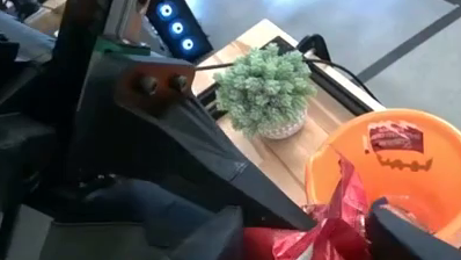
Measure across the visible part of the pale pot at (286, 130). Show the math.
Physical size ≈ 7.0 cm
Edge pixels: (264, 137), (305, 120)
Size in the image = √((305 - 264)² + (137 - 120)²) = 44 px
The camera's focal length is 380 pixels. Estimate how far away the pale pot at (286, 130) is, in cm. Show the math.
Depth = focal length · physical size / size in the image = 380 · 7.0 / 44 = 60.5 cm
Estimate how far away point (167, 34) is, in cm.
218.6
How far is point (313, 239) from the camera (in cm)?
9.1
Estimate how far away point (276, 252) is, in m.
0.088
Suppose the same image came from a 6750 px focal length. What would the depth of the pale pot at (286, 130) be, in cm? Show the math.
Depth = focal length · physical size / size in the image = 6750 · 7.0 / 44 = 1073.9 cm
